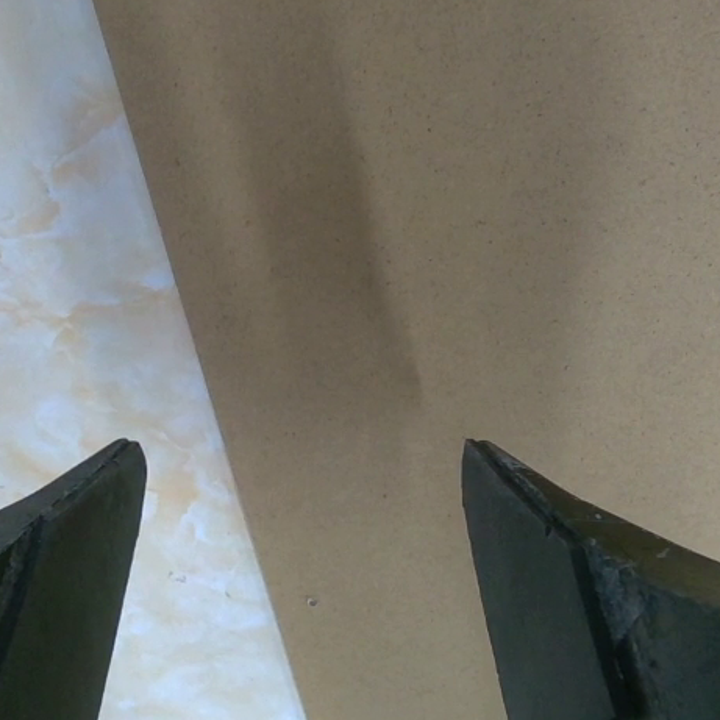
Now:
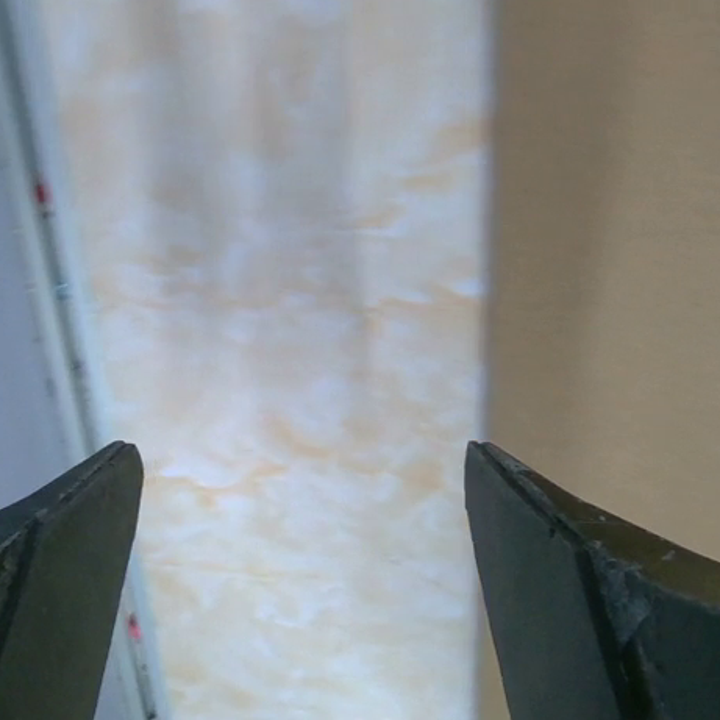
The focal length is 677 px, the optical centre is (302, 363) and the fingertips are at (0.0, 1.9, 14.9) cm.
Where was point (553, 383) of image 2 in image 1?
[271, 370]
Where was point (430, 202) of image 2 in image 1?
[84, 192]
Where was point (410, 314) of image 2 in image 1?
[108, 317]
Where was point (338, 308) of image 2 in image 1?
[34, 323]
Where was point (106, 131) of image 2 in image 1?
out of view
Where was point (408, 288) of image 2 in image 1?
[97, 290]
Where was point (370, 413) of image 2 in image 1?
[104, 429]
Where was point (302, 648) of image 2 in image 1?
[122, 679]
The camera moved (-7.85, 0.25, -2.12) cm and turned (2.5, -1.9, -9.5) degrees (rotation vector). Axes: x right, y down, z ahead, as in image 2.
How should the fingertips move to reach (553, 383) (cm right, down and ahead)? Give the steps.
Same point in image 1: (271, 370)
Lens distortion: small
Without the rotation = (271, 370) rotated by (-2.5, 1.9, 9.5) degrees = (290, 396)
Shift in x = 290 - 553 = -263 px
Pixels from centre = 290 - 302 = -12 px
Depth = (focal length × move right - pixels from centre × move ahead) / shift = (677 × (-7.85) - (-12) × (-2.12)) / (-263) = (-5314.45 - 25.44) / (-263) = -5339.89 / (-263) = 20.3 cm
Right of the camera = (x - centre x) × depth / focal length = (553 - 302) × 20.3 / 677 = 7.5 cm
Down from the camera = (y - centre y) × depth / focal length = (383 - 363) × 20.3 / 677 = 0.6 cm
From the fingertips = (right, down, depth) - fingertips = (7.5, 0.6, 20.3) - (0.0, 1.9, 14.9) = (7.5, -1.3, 5.4) cm
Between the fingers? no
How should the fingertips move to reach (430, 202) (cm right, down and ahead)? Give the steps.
Same point in image 1: (84, 192)
Lens distortion: small
Without the rotation = (84, 192) rotated by (-2.5, 1.9, 9.5) degrees = (139, 193)
Shift in x = 139 - 430 = -291 px
Pixels from centre = 139 - 302 = -163 px
Depth = (focal length × move right - pixels from centre × move ahead) / shift = (677 × (-7.85) - (-163) × (-2.12)) / (-291) = (-5314.45 - 345.56) / (-291) = -5660.01 / (-291) = 19.5 cm
Right of the camera = (x - centre x) × depth / focal length = (430 - 302) × 19.5 / 677 = 3.7 cm
Down from the camera = (y - centre y) × depth / focal length = (202 - 363) × 19.5 / 677 = -4.6 cm
From the fingertips = (right, down, depth) - fingertips = (3.7, -4.6, 19.5) - (0.0, 1.9, 14.9) = (3.7, -6.5, 4.6) cm
Between the fingers? no
